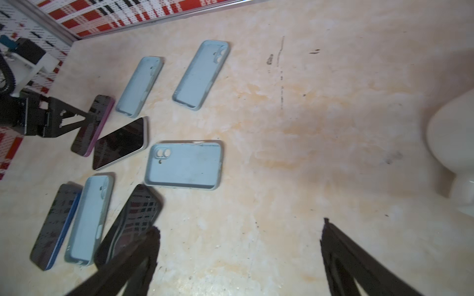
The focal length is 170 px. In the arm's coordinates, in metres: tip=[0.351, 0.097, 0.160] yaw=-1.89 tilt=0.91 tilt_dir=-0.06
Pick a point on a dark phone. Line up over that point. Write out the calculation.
Dark phone: at (133, 220)
Going straight down, the gripper lands at: (272, 227)
Offset right in the image ≈ -0.236 m
Offset up in the image ≈ 0.009 m
Image right, in the arm's axes = (cos(yaw), sin(yaw)) = (cos(-1.89), sin(-1.89)) = (-0.314, -0.949)
Image up, in the arm's axes = (-sin(yaw), cos(yaw)) = (0.949, -0.314)
Move = offset right × image right + offset up × image up = -0.236 × (-0.314, -0.949) + 0.009 × (0.949, -0.314) = (0.083, 0.221) m
Target = tip + move = (0.351, 0.097) + (0.083, 0.221) = (0.434, 0.318) m
Length of the move = √(0.083² + 0.221²) = 0.236 m
Lined up to begin with (within 0.02 m)? 0.236 ≥ 0.02, so no
